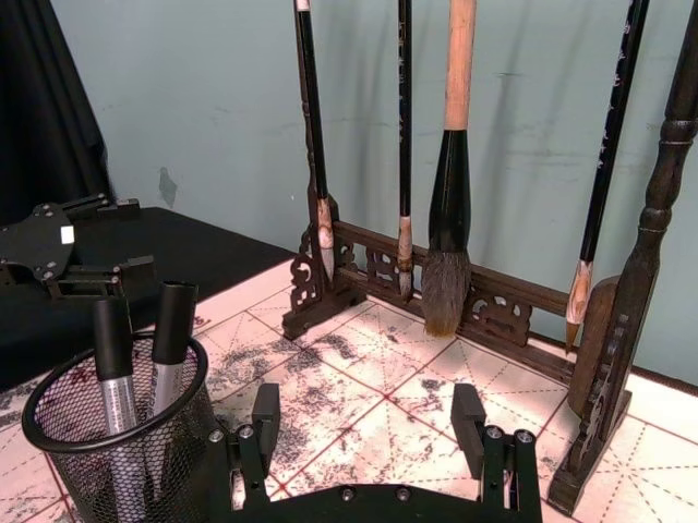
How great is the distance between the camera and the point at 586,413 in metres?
0.232

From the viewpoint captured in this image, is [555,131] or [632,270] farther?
[555,131]

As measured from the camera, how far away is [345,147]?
48.4 centimetres

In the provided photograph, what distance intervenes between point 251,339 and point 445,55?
31.6 cm

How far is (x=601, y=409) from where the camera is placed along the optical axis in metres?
0.238

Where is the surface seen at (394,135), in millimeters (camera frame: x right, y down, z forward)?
(49, -129, 439)

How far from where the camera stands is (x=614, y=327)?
0.741ft

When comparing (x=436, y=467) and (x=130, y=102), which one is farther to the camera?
(x=130, y=102)

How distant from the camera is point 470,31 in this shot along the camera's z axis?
0.220 m

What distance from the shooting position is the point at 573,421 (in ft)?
0.983

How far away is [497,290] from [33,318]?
1.635 ft

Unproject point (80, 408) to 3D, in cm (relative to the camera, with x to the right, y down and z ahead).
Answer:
(-15.5, 8.5, 24.7)

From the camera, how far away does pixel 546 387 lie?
1.087 feet

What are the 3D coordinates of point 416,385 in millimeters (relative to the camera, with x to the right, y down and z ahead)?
(56, 99, 345)

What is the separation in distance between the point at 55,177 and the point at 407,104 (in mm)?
901

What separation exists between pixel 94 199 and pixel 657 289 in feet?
1.532

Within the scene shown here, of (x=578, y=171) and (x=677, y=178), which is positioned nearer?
(x=677, y=178)

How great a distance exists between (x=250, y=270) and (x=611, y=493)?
426 millimetres

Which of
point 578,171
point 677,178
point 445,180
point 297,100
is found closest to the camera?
point 677,178

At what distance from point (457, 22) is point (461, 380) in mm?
255

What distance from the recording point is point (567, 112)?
326 millimetres

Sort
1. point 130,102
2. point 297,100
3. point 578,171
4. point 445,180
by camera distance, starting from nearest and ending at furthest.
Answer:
point 445,180 → point 578,171 → point 297,100 → point 130,102

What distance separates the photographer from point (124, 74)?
748 millimetres
